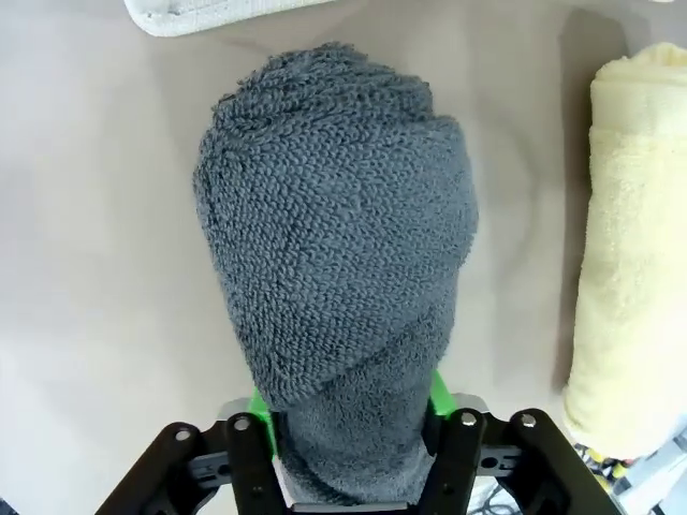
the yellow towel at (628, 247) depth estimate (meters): 0.133
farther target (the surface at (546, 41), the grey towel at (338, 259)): surface at (546, 41)
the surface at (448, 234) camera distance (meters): 0.093
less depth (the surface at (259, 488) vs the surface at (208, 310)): surface at (259, 488)
